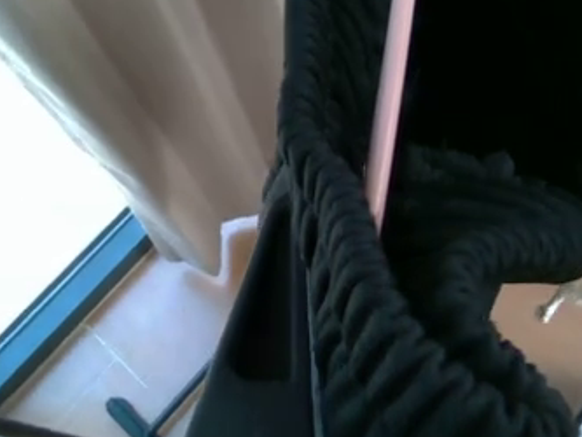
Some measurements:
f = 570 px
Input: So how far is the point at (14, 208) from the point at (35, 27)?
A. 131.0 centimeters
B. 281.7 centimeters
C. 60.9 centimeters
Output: C
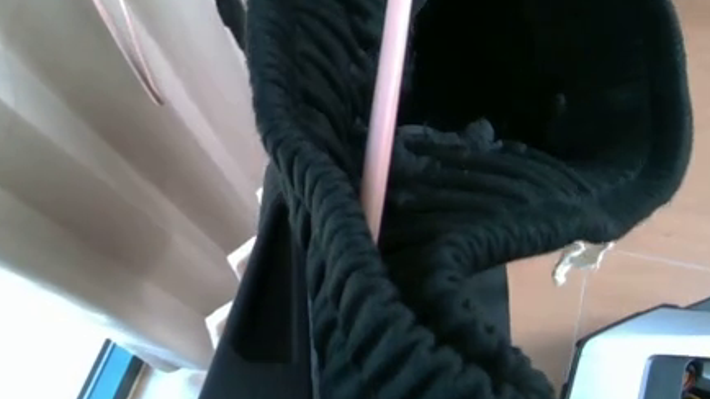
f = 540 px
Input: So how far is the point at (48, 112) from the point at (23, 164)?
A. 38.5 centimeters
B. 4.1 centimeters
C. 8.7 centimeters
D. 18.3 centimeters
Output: C
